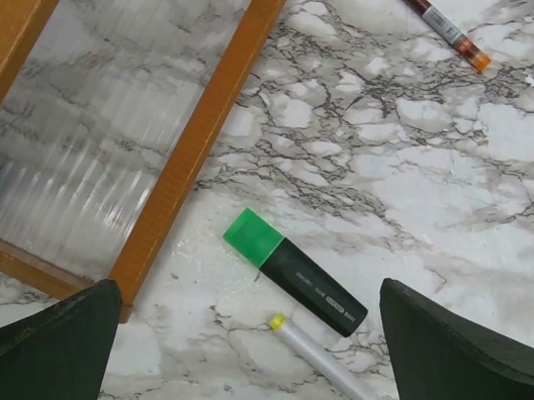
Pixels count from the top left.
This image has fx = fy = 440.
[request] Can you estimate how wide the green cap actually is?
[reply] About 3.1 centimeters
